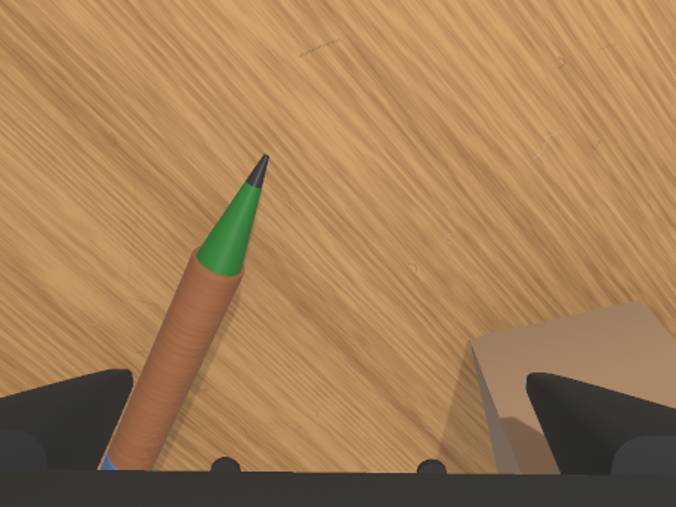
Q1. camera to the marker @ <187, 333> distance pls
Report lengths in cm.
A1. The marker @ <187, 333> sits about 19.3 cm away.

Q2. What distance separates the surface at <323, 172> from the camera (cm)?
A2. The camera is 18.9 cm from the surface at <323, 172>.

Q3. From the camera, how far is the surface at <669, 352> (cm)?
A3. Somewhere near 18.6 cm.

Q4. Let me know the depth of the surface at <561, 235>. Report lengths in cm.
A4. The depth is 20.1 cm.

